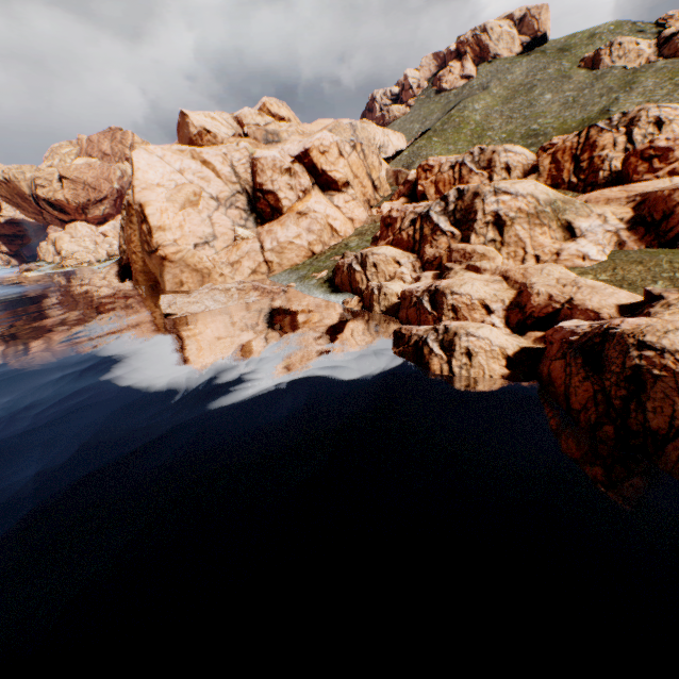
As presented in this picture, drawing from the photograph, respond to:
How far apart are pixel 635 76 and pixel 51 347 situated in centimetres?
10880

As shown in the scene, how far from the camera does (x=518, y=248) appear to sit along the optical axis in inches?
1054

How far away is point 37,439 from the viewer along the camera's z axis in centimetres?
1547

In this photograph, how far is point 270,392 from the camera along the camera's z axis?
1763 cm

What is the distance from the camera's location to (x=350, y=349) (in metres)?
22.0

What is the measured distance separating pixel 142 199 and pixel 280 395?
44.6 meters

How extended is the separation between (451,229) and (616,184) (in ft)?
71.3

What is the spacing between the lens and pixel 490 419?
1390 centimetres

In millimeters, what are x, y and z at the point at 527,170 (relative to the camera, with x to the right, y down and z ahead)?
(27019, -24264, 48910)

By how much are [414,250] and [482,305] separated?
12.0 meters

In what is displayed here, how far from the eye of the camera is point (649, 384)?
36.2 ft

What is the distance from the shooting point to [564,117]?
68.0 meters

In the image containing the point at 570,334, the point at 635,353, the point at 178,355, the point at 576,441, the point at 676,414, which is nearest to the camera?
the point at 676,414

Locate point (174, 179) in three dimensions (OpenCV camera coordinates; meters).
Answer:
(-24.80, -24.06, 51.10)

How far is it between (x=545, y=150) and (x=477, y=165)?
903 centimetres

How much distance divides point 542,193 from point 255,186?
4444cm

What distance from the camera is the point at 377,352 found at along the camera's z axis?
21077mm

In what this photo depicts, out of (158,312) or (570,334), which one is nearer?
(570,334)

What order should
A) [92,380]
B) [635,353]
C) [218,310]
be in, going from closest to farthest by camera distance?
1. [635,353]
2. [92,380]
3. [218,310]

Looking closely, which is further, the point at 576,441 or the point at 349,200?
the point at 349,200

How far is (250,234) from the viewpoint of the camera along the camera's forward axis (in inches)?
2186

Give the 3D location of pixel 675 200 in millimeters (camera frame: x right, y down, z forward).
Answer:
(22674, -9385, 22967)
